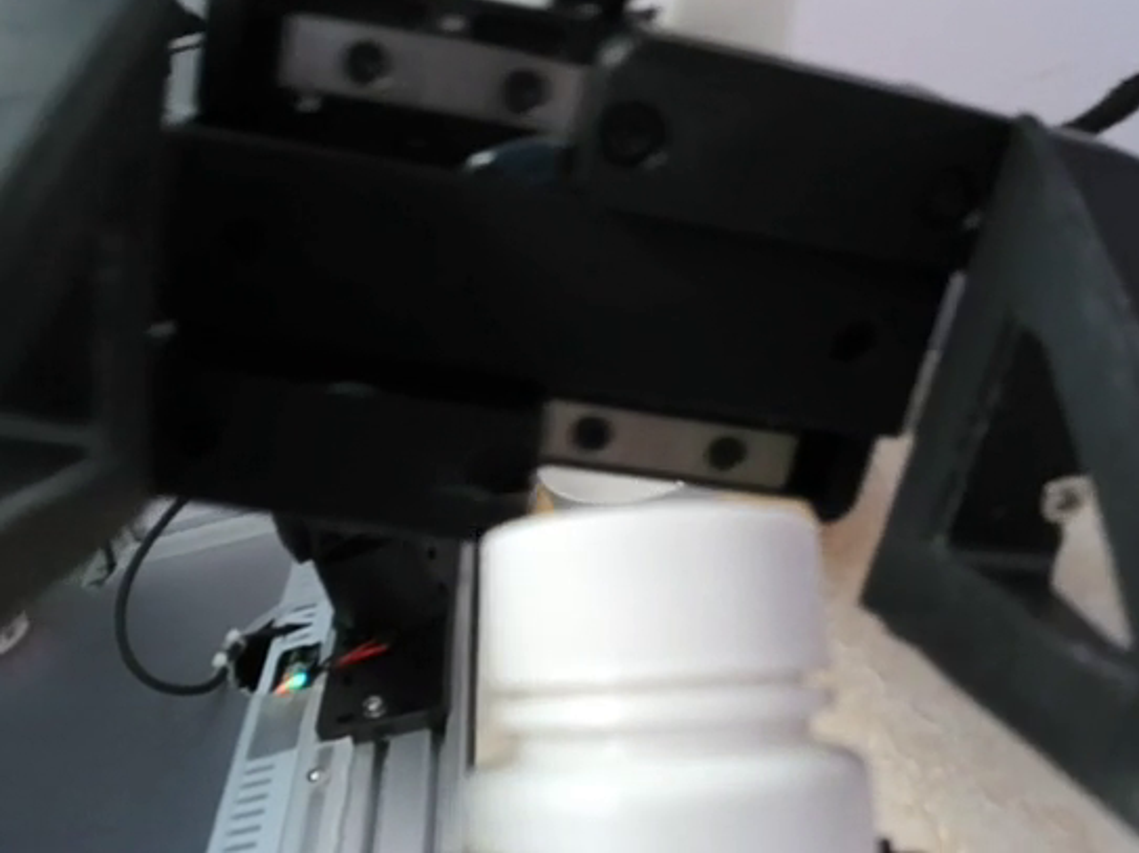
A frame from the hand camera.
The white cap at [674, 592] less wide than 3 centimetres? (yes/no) yes
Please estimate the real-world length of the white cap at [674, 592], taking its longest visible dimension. 3 centimetres
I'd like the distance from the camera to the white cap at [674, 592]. 8 centimetres
